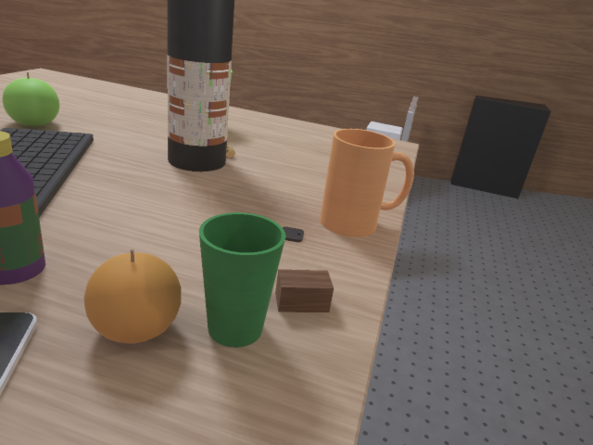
the block located at (303, 291) depth from viewpoint	0.415m.
est. distance the block located at (303, 291) to the cup located at (239, 274)	0.097m.
range to the cup located at (239, 274)	0.334m.
